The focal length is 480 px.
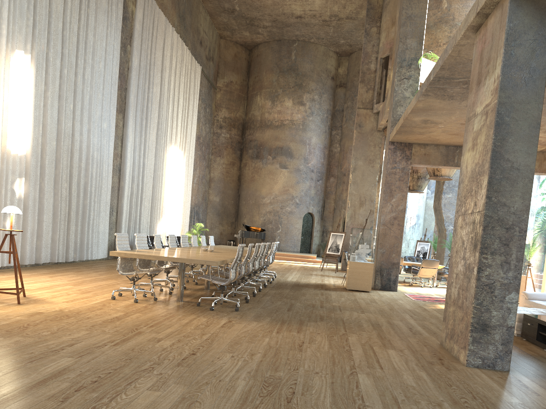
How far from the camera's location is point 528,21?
201 inches

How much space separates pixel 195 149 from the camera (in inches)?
946

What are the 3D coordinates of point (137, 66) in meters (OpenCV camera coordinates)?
(-4.30, -4.34, 16.12)

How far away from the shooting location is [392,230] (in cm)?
1262

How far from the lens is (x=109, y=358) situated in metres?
4.09

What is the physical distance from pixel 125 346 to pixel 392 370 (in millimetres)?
2598

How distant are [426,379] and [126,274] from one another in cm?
474

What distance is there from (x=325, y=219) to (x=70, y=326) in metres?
23.5

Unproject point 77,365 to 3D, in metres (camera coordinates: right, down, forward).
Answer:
(-1.60, 1.31, 3.81)

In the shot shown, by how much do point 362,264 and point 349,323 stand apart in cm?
490

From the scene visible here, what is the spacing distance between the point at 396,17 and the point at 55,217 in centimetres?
1318

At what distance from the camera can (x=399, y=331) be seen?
6.63 metres

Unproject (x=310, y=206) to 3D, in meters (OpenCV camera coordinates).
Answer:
(2.05, 0.12, 26.95)

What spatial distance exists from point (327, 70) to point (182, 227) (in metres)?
12.3

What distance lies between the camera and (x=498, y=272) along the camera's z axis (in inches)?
195

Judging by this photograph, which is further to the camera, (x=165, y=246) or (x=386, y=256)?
(x=165, y=246)

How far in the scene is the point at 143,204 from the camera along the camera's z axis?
17.2m

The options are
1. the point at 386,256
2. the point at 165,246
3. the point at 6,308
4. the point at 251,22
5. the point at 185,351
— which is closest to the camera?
the point at 185,351

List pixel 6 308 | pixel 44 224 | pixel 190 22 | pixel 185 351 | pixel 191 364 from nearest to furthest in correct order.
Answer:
pixel 191 364 < pixel 185 351 < pixel 6 308 < pixel 44 224 < pixel 190 22

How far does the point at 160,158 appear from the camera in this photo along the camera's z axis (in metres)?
18.7

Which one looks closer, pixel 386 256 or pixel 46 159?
pixel 46 159

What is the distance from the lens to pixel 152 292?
751 cm

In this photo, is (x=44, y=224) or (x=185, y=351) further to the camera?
(x=44, y=224)
